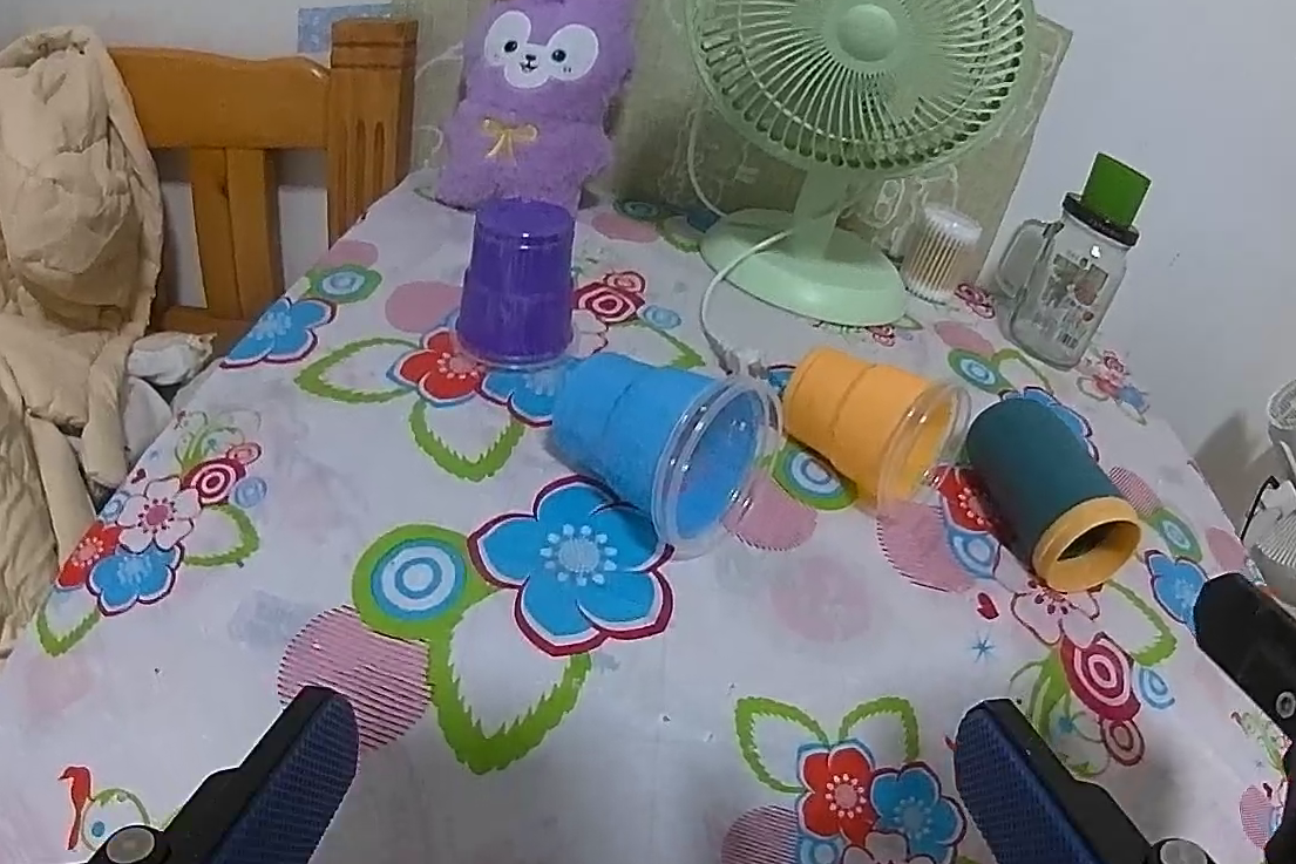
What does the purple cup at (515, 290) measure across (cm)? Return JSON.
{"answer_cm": 5.8}
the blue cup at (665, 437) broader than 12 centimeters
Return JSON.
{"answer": false}
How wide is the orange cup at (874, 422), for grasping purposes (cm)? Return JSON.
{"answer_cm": 5.8}
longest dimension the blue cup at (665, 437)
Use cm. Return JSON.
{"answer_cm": 9.3}
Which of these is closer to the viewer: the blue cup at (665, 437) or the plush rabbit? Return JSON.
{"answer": "blue cup"}
